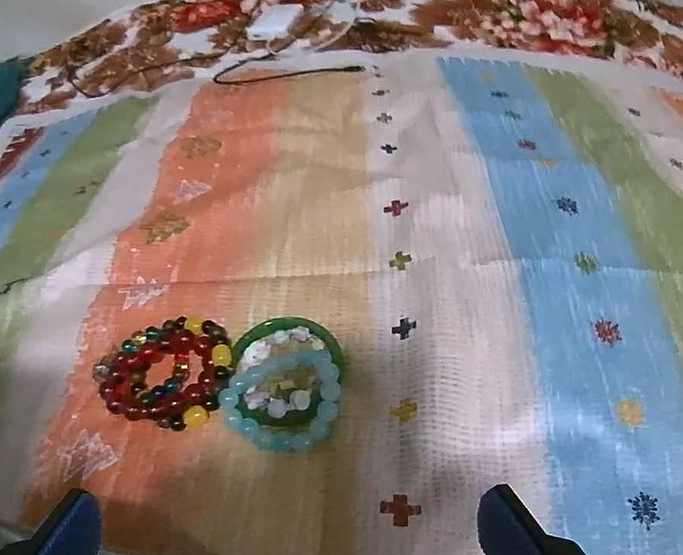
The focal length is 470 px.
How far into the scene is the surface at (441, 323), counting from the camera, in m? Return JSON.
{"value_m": 0.288}
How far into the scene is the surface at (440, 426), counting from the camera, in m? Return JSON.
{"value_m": 0.240}
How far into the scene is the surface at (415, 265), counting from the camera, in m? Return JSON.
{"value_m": 0.325}
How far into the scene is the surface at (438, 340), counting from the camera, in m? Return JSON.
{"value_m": 0.279}
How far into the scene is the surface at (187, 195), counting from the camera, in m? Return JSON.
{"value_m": 0.426}
